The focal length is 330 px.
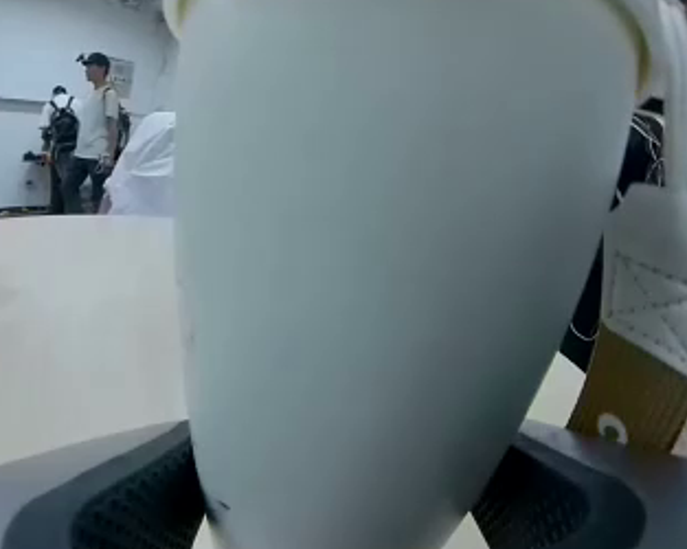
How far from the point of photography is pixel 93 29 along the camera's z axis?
127.53 inches

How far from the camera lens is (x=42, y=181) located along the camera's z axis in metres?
3.440

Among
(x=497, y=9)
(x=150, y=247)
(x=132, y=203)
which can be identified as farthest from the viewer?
(x=132, y=203)

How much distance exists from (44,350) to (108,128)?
12.671 feet

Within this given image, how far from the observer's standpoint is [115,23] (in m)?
3.456

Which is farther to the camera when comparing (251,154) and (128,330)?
(128,330)

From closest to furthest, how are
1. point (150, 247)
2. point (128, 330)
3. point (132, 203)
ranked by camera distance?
point (128, 330) < point (150, 247) < point (132, 203)

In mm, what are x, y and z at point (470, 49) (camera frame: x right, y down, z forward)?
(17, -29, 37)

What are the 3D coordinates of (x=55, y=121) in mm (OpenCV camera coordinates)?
(-3014, -1583, 2615)

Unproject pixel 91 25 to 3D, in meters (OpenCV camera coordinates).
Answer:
(-3.462, -3.408, 3.189)

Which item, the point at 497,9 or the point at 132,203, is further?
the point at 132,203

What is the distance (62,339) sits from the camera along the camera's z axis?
0.728 ft

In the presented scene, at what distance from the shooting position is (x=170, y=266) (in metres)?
0.435

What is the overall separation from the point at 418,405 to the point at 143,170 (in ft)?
3.376

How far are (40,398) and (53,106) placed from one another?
420.3 cm

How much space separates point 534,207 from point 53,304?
389 millimetres

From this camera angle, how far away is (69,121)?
2.712 meters

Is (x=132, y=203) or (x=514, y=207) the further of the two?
(x=132, y=203)

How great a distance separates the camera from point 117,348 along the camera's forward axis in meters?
0.232

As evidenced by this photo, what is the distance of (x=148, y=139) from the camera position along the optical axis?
883mm

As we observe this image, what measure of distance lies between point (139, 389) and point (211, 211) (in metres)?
0.206

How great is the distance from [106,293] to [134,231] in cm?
32.1

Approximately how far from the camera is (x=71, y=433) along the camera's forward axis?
0.145 meters
